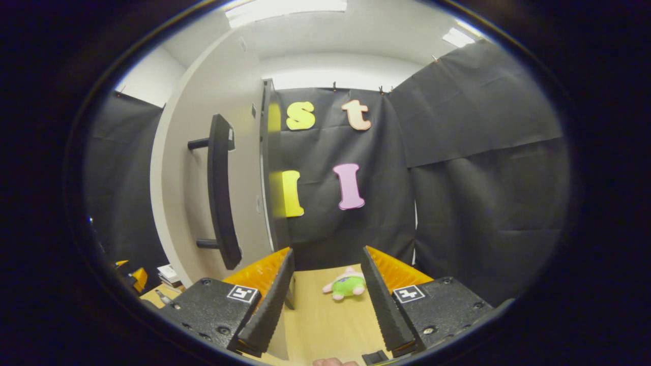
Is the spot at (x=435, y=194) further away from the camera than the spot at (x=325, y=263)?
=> no
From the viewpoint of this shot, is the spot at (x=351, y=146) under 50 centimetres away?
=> no
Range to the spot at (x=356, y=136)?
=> The range from the camera to the spot at (x=356, y=136) is 97.8 centimetres.
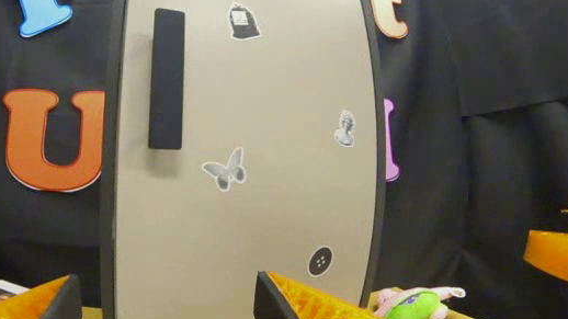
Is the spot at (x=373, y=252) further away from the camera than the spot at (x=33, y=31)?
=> no
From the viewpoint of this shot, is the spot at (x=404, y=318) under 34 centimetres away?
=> no
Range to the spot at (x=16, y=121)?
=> The range from the camera to the spot at (x=16, y=121) is 68.6 centimetres.
